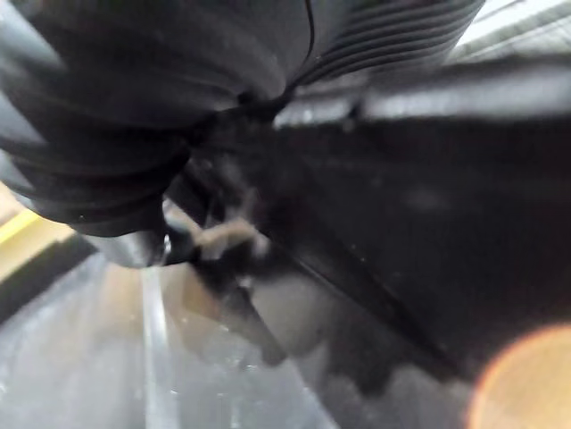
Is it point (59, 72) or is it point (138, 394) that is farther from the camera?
point (138, 394)

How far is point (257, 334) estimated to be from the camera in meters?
0.10

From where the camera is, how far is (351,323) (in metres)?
0.07

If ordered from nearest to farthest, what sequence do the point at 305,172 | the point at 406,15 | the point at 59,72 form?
the point at 59,72 → the point at 305,172 → the point at 406,15

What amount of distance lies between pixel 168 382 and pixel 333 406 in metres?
0.07

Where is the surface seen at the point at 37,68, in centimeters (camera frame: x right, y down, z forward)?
(-3.2, -2.1, 3.4)

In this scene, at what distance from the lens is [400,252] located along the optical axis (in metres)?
0.06

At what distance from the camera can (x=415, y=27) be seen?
0.277 feet

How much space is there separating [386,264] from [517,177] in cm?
2.7

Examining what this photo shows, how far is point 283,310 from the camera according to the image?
0.286 feet

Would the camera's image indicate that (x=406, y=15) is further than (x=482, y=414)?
Yes

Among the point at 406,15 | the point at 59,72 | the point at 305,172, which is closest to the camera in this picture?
the point at 59,72

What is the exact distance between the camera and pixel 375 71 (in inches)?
3.36

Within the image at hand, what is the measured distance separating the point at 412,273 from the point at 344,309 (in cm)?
2.1

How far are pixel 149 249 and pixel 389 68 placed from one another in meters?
0.10

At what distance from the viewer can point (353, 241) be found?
63mm

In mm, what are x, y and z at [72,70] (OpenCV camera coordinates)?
(-28, -21, 36)

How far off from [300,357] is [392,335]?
33 millimetres

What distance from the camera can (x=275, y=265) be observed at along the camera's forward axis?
0.09m

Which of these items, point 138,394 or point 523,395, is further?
point 138,394

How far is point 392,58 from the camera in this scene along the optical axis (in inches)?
3.42

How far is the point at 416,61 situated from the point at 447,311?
0.09 m

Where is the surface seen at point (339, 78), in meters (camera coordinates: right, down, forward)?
(0.018, -0.043, 0.079)
